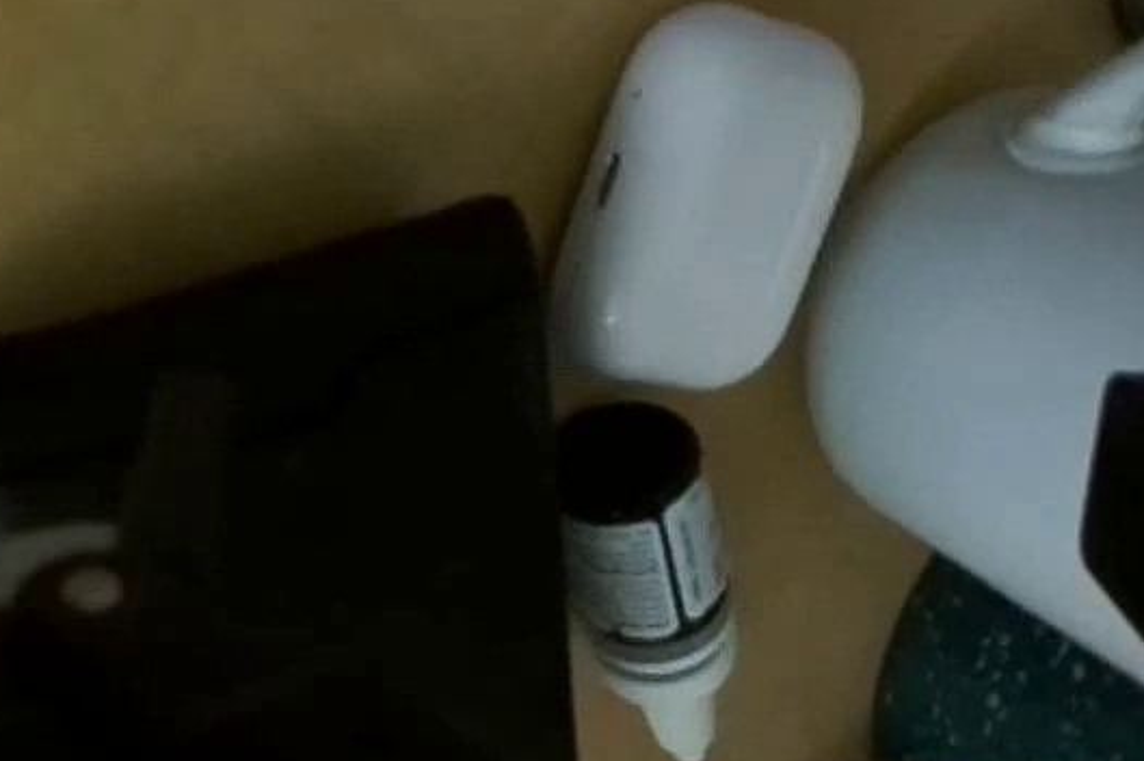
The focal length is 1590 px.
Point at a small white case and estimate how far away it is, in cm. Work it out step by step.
Position in the image: (727, 143)
Edges: (640, 383), (772, 19)
Size in pixels = sqrt((772 - 640)^2 + (383 - 19)^2) = 387 px
Actual size ≈ 6.2 cm
Distance from the camera = focal length * actual size / size in pixels = 1590 * 6.2 / 387 = 25.5 cm
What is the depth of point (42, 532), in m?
0.194
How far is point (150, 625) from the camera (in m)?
0.111
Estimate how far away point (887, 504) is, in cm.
30.8
